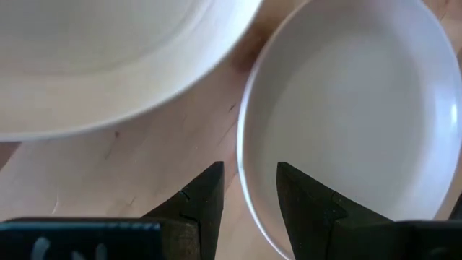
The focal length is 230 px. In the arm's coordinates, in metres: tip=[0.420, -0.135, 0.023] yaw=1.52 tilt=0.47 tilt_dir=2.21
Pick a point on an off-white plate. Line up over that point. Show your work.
Off-white plate: at (350, 108)
Where the gripper would land: (240, 166)
Gap right in the image ≈ 0.093 m
Gap up in the image ≈ 0.032 m
Image right, in the arm's axes = (cos(yaw), sin(yaw)) = (cos(1.52), sin(1.52)) = (0.051, 0.999)
Image up, in the arm's axes = (-sin(yaw), cos(yaw)) = (-0.999, 0.051)
Move = gap right × image right + gap up × image up = 0.093 × (0.051, 0.999) + 0.032 × (-0.999, 0.051) = (-0.027, 0.095) m
Target = tip + move = (0.420, -0.135) + (-0.027, 0.095) = (0.393, -0.040) m
Length of the move = √((-0.027)² + 0.095²) = 0.099 m
Lined up before the move (within 0.02 m)? 0.099 ≥ 0.02, so no
